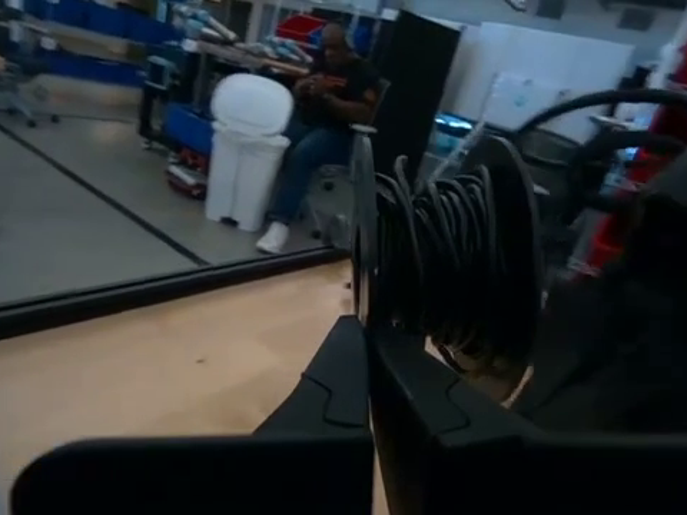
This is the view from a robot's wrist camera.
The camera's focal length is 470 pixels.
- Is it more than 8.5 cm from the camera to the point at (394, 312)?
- Yes
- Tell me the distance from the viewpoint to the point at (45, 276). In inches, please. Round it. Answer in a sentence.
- The distance from the camera to the point at (45, 276) is 72 in.
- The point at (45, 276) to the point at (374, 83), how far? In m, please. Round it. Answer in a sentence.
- The estimated distance from the point at (374, 83) to the point at (45, 276) is 2.08 m.
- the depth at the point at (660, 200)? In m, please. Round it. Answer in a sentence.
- Seen from the camera, the point at (660, 200) lies at a depth of 0.19 m.
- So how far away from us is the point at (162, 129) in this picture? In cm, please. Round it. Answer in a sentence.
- The range from the camera to the point at (162, 129) is 352 cm.
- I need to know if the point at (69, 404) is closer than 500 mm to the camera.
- Yes
